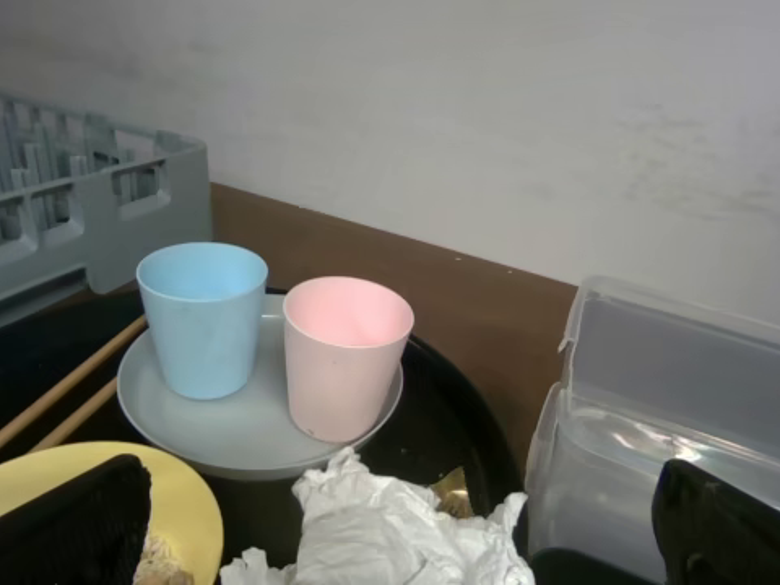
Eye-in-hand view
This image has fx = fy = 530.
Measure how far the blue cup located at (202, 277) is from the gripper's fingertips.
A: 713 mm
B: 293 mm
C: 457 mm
B

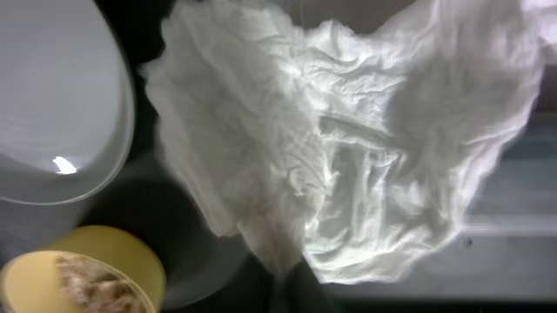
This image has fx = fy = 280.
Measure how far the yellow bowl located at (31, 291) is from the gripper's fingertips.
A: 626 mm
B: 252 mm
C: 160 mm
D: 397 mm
B

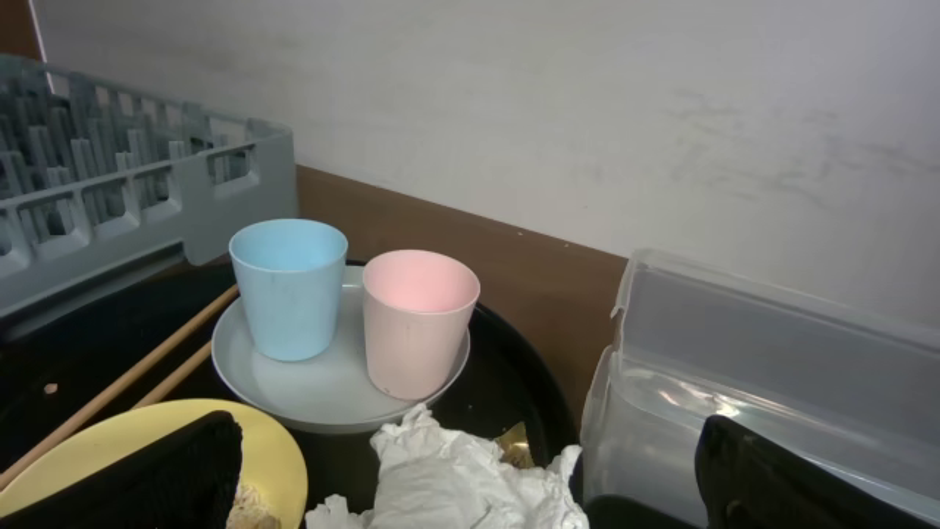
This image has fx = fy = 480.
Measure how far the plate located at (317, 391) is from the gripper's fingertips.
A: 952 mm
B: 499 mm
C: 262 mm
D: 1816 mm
C

